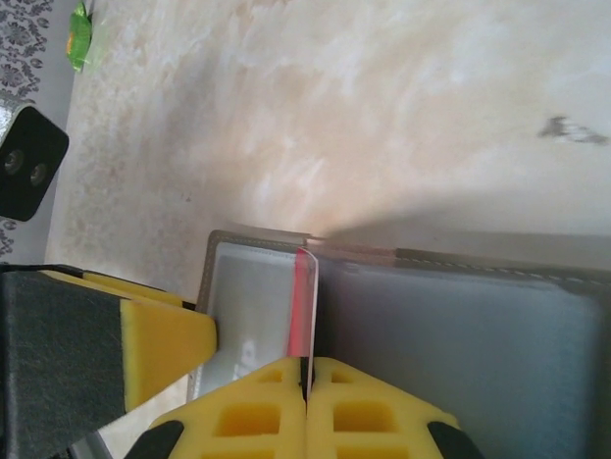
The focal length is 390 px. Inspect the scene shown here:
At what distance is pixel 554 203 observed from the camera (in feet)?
0.266

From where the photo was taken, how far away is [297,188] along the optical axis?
0.145 m

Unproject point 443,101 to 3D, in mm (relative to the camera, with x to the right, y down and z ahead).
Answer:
(37, -35, 104)

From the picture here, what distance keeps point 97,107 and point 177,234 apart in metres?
0.275

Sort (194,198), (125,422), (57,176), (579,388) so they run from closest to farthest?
(579,388)
(194,198)
(125,422)
(57,176)

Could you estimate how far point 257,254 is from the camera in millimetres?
147

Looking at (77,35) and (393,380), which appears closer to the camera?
(393,380)

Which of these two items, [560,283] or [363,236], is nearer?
[560,283]

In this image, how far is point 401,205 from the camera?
4.33 inches

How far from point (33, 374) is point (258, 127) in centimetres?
12.1

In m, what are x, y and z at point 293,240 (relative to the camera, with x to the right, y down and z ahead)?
(-0.004, 0.004, 0.143)

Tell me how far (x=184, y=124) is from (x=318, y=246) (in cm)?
14.3

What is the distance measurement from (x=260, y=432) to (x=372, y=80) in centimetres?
10.5

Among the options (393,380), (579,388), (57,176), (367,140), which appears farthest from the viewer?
(57,176)

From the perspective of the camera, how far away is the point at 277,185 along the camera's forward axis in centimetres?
15.5

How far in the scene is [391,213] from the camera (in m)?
0.112

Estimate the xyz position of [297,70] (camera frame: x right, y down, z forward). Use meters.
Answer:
(-0.003, -0.064, 0.155)

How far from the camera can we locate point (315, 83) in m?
0.145

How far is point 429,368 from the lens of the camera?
9.3 cm

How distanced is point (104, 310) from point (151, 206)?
0.146 m

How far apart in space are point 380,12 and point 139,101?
0.777 feet

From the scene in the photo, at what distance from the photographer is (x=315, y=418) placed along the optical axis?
6.5 centimetres
